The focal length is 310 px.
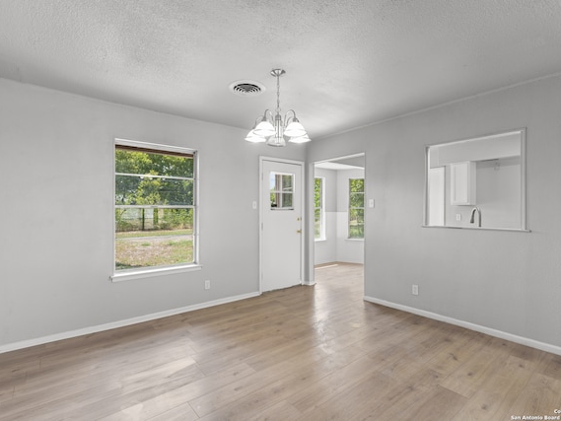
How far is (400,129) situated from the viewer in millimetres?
4011

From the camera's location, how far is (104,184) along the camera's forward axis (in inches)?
135

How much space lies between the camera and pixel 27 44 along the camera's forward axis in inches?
90.0

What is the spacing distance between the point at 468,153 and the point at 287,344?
296 cm

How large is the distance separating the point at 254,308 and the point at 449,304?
240 cm

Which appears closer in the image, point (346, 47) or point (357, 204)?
point (346, 47)

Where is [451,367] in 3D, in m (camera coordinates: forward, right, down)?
(2.56, 1.43, 1.31)

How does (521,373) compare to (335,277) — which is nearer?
(521,373)

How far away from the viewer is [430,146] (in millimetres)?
3736

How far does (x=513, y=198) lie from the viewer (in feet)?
10.8

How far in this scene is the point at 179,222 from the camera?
4.08 metres

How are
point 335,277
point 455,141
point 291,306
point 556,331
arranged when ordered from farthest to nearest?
1. point 335,277
2. point 291,306
3. point 455,141
4. point 556,331

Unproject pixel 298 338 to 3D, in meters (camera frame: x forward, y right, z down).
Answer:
(3.16, 0.18, 1.33)

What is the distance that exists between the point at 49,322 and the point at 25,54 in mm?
2481

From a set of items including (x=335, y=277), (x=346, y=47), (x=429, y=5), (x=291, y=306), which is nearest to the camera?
(x=429, y=5)

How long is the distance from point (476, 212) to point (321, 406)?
286cm

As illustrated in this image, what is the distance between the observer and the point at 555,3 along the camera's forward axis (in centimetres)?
180

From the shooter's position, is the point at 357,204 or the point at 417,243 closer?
the point at 417,243

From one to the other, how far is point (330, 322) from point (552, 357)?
203cm

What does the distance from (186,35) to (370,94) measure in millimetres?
1950

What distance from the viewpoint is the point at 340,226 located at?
25.9ft

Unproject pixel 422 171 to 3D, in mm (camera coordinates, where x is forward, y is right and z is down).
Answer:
(3796, 1760, -489)

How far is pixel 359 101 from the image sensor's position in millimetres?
3455
